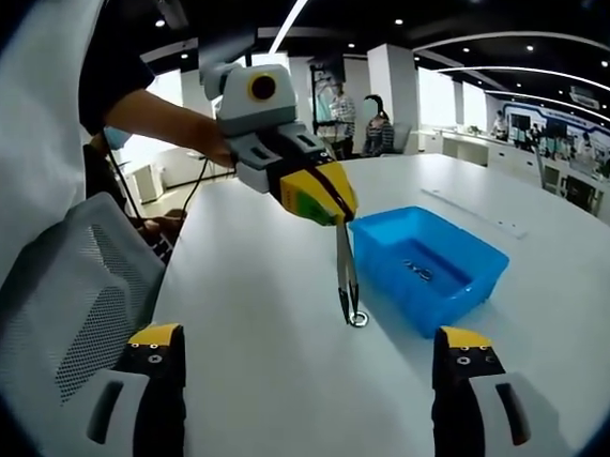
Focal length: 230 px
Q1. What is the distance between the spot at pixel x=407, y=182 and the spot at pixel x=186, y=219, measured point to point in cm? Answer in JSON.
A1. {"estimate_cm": 57.9}

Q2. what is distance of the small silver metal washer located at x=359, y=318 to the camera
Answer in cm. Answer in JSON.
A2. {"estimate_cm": 20.1}

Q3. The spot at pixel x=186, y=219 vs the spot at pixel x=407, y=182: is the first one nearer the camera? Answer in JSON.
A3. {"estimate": true}

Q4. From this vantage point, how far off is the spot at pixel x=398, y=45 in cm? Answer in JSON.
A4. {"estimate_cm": 301.7}

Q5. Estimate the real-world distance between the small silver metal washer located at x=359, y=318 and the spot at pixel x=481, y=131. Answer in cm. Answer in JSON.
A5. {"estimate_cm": 596.4}

